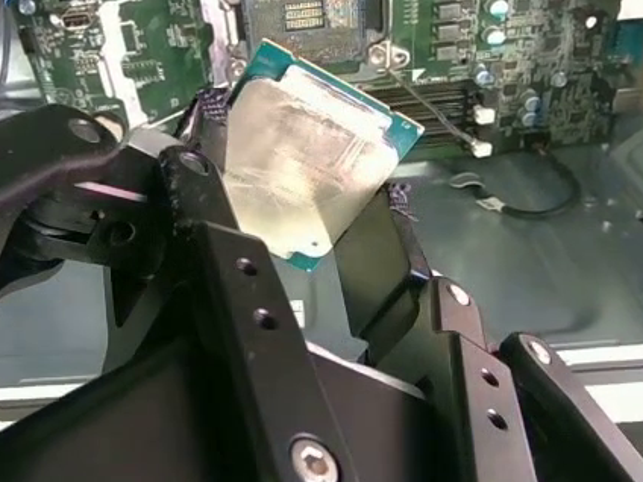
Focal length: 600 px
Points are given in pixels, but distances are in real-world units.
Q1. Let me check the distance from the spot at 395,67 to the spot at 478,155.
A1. ~6.4 centimetres

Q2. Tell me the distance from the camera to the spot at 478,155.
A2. ~32.5 centimetres

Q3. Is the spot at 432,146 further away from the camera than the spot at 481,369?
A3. yes

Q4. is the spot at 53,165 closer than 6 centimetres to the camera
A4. no

